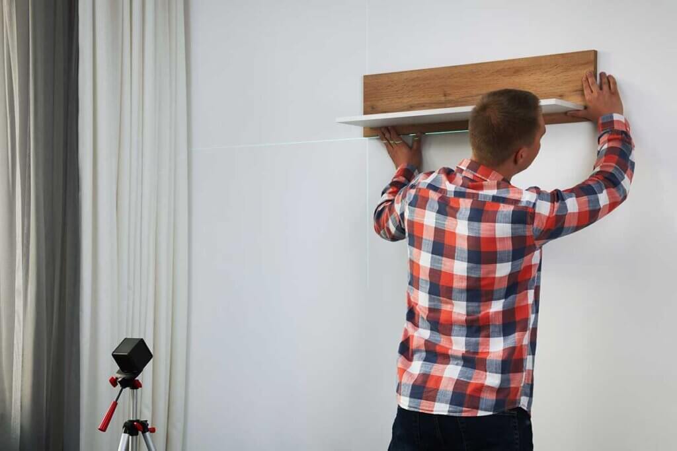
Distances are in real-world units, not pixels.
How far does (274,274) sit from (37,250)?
2.82 ft

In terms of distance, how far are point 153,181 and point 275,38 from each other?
755 mm

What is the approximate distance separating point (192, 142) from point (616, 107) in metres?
1.71

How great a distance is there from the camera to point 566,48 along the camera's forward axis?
91.4 inches

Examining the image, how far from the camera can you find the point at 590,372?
230cm

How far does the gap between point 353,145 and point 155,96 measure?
89 centimetres

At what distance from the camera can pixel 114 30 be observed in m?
2.95

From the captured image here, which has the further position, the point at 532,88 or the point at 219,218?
the point at 219,218

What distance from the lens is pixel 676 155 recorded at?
2.15 m

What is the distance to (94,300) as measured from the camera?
2.88m

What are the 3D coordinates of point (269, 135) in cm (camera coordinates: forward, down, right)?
(296, -35, -27)

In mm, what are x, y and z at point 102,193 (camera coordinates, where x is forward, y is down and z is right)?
(2873, -119, -885)

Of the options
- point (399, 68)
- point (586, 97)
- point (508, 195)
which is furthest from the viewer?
point (399, 68)

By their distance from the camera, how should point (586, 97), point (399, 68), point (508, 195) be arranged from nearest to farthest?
point (508, 195) < point (586, 97) < point (399, 68)

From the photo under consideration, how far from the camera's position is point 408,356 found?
2.01 meters

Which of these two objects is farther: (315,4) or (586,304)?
(315,4)

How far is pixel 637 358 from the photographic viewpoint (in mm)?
2227

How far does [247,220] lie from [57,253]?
71 cm

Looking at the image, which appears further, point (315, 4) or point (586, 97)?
point (315, 4)

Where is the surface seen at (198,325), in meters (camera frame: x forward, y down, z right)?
(3.15, 0.41, -0.58)

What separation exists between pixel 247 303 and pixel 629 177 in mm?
1561

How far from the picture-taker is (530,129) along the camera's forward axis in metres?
1.92

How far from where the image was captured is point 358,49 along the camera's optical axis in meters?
2.74
